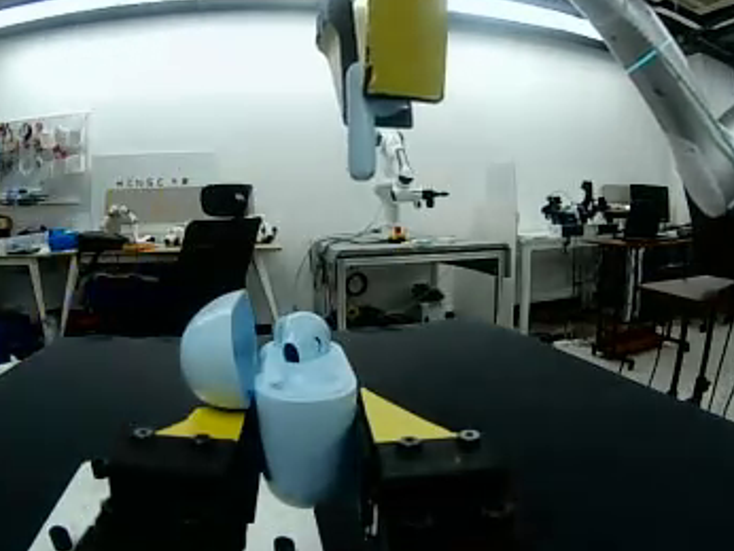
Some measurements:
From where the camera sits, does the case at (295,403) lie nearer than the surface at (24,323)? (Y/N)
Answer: Y
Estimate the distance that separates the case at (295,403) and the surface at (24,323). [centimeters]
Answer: 294
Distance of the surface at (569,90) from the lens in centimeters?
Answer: 344
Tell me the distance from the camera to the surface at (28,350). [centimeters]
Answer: 211
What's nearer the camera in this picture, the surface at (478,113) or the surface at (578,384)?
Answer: surface at (578,384)
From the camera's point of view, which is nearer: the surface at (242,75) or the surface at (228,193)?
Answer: surface at (228,193)
